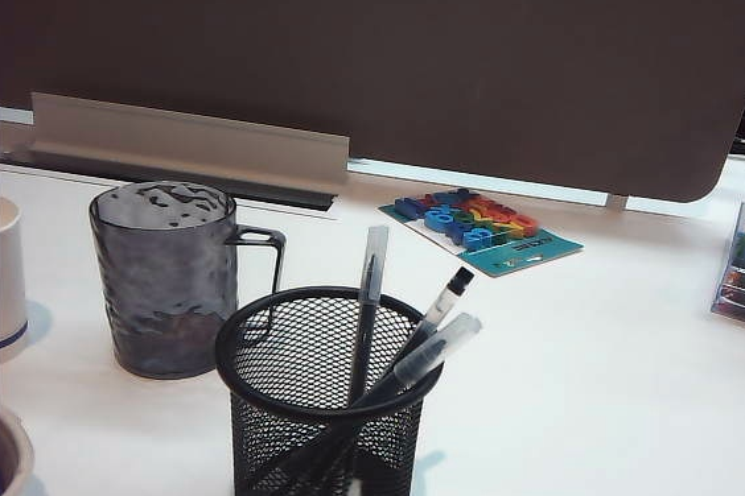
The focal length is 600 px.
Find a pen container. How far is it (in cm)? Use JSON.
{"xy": [285, 348], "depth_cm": 27.7}
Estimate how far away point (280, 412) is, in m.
0.203
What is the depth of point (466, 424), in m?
0.354
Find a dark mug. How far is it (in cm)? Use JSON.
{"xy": [165, 235], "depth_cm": 31.4}
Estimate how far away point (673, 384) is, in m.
0.413
